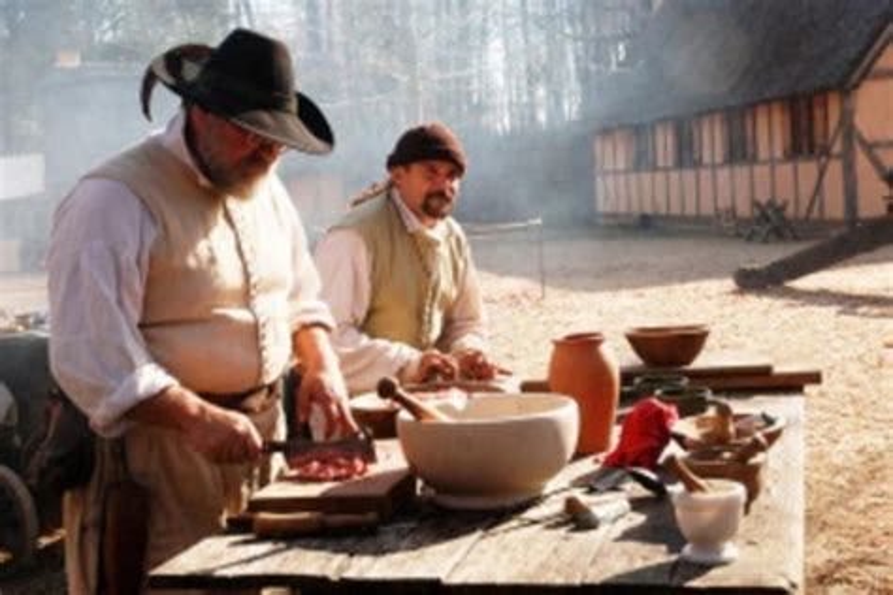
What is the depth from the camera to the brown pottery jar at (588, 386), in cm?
268.9
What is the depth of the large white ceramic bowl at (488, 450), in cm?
225.4
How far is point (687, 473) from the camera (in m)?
2.03
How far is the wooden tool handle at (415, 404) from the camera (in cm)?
234.8
